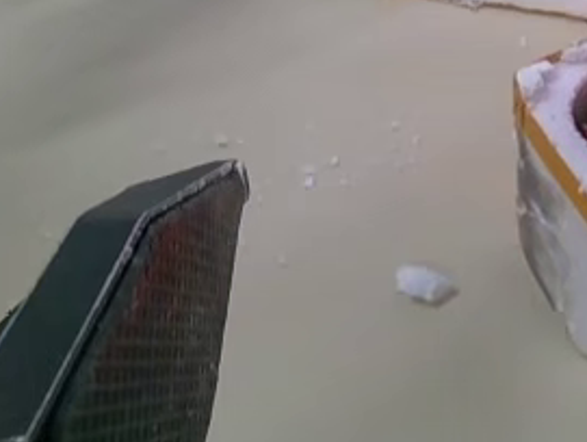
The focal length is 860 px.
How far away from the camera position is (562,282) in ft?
1.139

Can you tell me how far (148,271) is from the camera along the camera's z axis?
2.96 inches

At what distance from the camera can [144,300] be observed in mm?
74

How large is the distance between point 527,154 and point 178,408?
282mm

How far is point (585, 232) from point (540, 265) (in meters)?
0.061

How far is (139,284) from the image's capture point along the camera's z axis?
0.241 ft

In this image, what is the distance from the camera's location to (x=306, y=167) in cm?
46.2

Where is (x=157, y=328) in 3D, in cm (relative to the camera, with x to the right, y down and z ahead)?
(-1.1, 0.9, 7.7)

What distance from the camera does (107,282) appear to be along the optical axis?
71mm

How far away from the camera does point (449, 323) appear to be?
0.387m

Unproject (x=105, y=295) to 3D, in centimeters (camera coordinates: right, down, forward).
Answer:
(-1.4, 0.6, 7.0)

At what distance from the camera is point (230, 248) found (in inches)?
3.88

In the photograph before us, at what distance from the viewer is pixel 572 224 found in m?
0.316

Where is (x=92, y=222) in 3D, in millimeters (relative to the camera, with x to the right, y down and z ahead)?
(-18, 0, 80)
